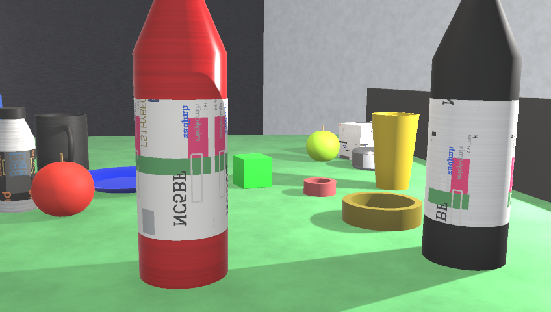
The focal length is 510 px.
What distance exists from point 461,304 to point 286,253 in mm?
169

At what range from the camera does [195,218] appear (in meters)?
0.404

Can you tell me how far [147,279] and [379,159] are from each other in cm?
45.7

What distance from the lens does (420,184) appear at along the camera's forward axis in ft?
2.714

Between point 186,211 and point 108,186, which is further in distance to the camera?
point 108,186

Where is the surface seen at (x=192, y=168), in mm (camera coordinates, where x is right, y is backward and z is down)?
(-65, -397, 9)

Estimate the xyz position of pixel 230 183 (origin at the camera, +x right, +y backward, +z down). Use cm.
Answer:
(-7.2, -81.7, 4.4)

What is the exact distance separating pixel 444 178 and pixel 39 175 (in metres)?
0.443

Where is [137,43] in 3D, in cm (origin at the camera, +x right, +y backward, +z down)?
(-10.8, -40.0, -8.8)

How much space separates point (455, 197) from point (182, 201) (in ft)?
0.776

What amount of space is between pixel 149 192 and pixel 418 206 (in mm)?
321

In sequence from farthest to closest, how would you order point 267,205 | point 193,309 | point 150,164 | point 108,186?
point 108,186
point 267,205
point 150,164
point 193,309

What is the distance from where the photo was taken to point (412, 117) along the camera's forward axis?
2.480 feet

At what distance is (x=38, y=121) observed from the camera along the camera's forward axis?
2.854 feet

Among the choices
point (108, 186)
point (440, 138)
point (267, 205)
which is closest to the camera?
point (440, 138)

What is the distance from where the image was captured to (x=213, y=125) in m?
0.403

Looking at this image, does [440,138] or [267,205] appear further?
[267,205]

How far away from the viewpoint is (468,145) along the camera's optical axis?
0.440 m

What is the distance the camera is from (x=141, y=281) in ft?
1.388

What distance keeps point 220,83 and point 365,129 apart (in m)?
0.671

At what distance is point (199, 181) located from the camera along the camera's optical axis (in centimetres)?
40.1

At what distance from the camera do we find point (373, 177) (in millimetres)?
877
